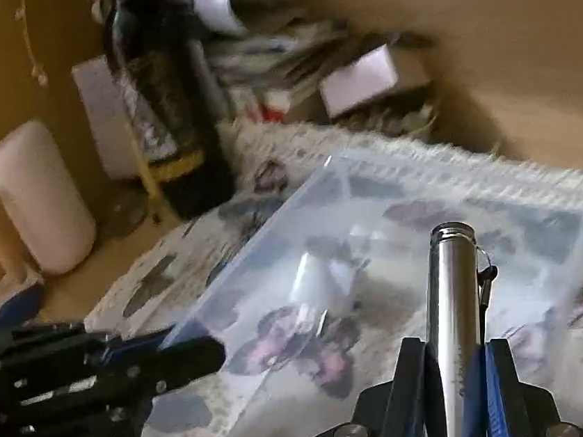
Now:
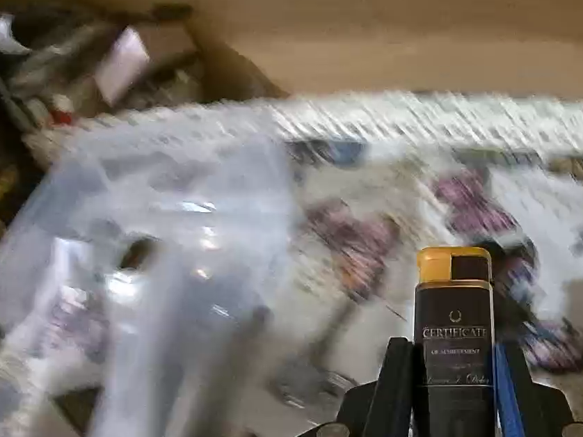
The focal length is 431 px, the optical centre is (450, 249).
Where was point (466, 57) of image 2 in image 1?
out of view
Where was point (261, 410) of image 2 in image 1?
out of view
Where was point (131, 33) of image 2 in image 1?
[381, 51]
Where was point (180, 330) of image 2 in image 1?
hidden
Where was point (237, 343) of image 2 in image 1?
hidden
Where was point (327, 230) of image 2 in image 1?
out of view
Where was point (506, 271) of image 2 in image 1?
out of view
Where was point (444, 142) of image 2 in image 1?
out of view
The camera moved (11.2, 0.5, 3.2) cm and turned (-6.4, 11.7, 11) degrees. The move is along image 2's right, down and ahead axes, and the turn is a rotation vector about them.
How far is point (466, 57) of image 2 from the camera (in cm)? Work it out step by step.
In image 1: out of view, so can't triangulate
Depth ≈ 32.7 cm
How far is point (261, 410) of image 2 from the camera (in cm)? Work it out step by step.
In image 1: out of view, so can't triangulate
Depth ≈ 16.8 cm
